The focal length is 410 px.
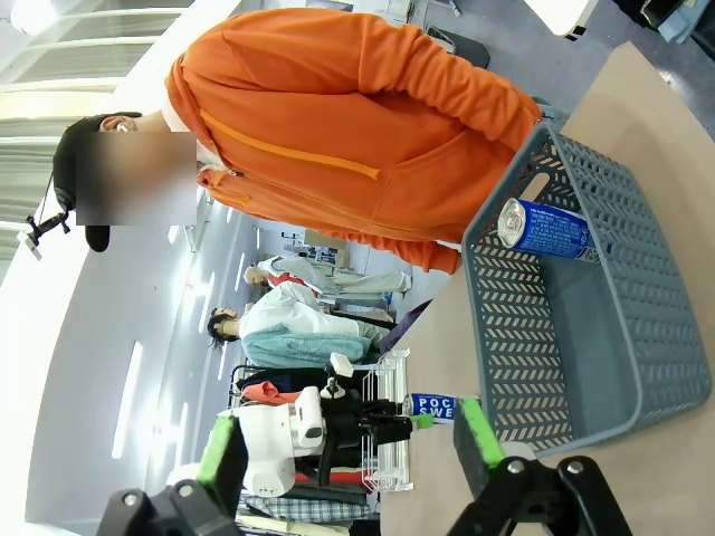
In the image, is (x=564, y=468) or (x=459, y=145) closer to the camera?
(x=564, y=468)

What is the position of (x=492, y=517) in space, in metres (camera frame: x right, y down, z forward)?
(0.033, 0.055, 0.080)

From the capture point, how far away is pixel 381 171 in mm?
629

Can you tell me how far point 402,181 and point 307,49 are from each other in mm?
255

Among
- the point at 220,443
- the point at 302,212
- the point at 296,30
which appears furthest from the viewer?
the point at 302,212

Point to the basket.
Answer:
[581,336]

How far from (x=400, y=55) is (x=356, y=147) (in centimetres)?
15.9

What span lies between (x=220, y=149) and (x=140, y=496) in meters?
0.62

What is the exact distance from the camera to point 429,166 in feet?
2.06

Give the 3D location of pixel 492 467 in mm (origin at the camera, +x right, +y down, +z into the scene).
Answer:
(40, 53, 102)

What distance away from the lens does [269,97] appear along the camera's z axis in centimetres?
55.4

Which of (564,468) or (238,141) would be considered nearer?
(564,468)

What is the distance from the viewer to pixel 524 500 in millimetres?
87

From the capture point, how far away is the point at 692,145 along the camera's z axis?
0.919 ft

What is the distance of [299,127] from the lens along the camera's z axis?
1.915ft

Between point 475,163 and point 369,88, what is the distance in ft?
0.71

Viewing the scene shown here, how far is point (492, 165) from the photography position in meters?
0.64

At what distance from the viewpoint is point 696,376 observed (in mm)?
259
